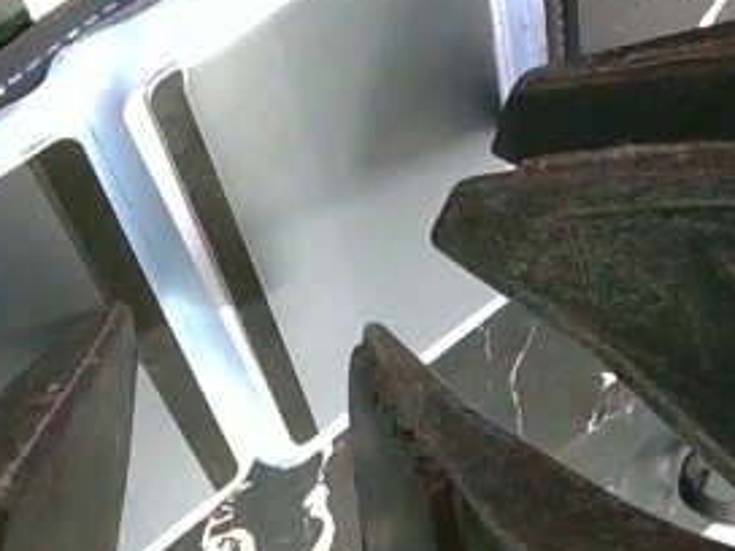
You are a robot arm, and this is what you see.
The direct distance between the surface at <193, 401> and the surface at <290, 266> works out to 2.7 centimeters.
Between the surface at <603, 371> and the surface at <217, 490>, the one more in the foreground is the surface at <217, 490>.
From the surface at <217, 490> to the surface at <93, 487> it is 7.3 centimeters.
